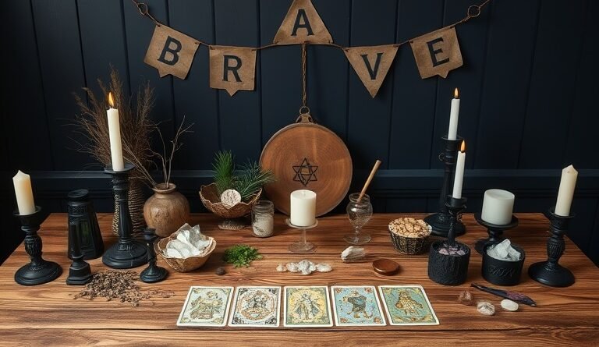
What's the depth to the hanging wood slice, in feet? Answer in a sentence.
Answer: Seen from the camera, the hanging wood slice lies at a depth of 4.6 feet.
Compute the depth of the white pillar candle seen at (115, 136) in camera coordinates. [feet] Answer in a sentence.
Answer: The distance from the camera to the white pillar candle seen at (115, 136) comes out to 3.8 feet.
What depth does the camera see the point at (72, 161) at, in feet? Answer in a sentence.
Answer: The point at (72, 161) lies at roughly 4.7 feet from the camera.
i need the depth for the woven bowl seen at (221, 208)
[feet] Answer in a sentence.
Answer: The z-distance from the camera to the woven bowl seen at (221, 208) is 4.3 feet.
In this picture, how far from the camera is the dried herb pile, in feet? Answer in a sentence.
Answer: The distance between the lens and the dried herb pile is 3.7 feet.
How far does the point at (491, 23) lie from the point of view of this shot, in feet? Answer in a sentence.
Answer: The distance from the camera to the point at (491, 23) is 4.4 feet.
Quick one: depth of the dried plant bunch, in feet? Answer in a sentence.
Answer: From where the picture was taken, the dried plant bunch is about 4.3 feet away.
